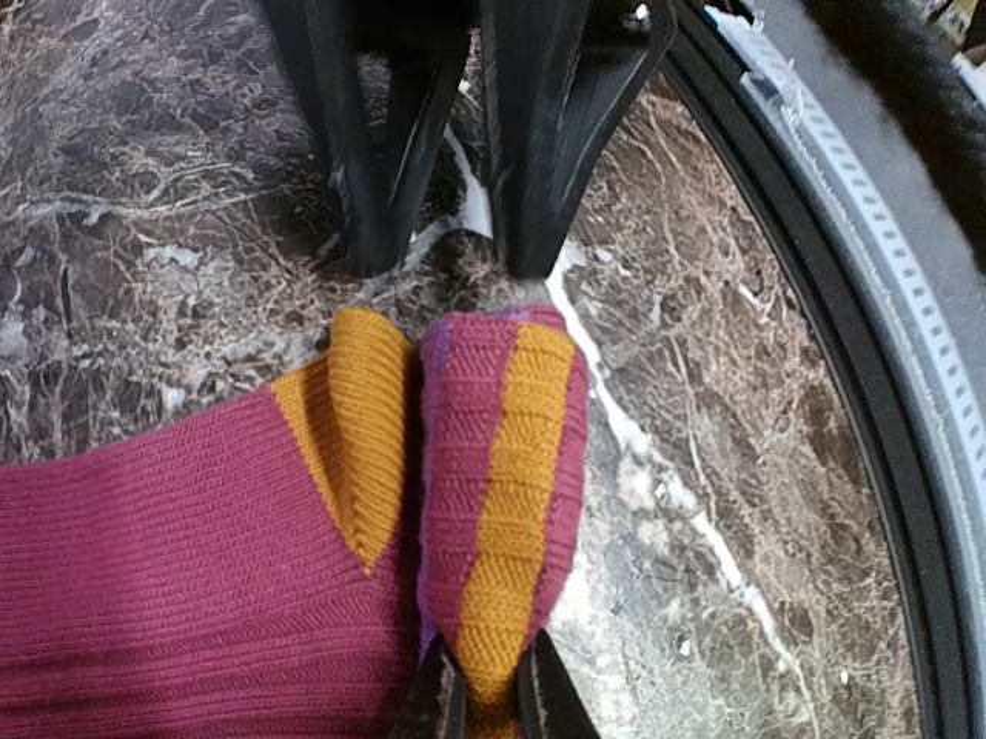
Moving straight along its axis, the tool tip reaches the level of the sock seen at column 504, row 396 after 0.02 meters.
